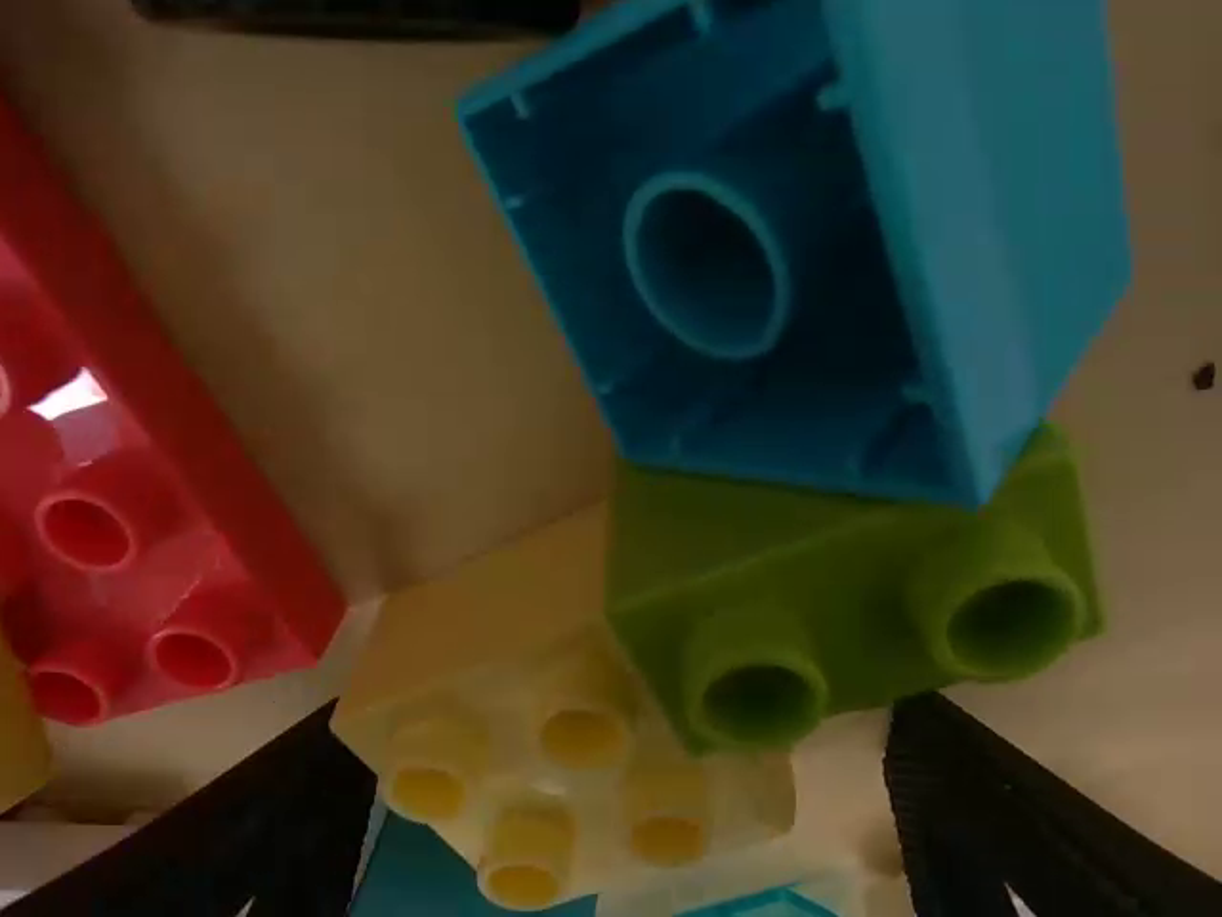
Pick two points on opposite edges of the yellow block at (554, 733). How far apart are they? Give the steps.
Actual size ≈ 3.6 cm
Endpoints: (440, 579), (652, 864)
Size in pixels = √((652 − 440)² + (864 − 579)²) = 355 px
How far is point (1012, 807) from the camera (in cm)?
6.5
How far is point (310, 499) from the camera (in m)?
0.08
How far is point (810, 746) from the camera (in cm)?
9.8
